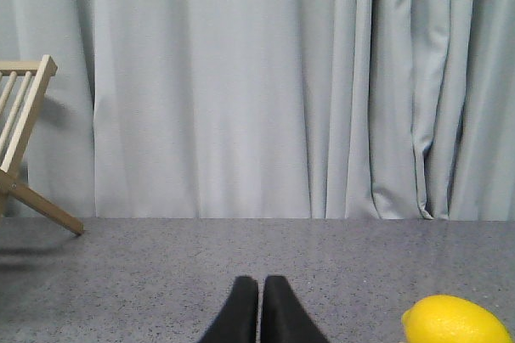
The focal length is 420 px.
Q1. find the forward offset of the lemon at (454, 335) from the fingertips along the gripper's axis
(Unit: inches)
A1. 7.0 inches.

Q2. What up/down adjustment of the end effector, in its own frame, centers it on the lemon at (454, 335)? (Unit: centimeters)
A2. Down 16.0 centimeters.

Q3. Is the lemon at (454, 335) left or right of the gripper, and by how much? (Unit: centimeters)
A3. Right 15.8 centimeters.

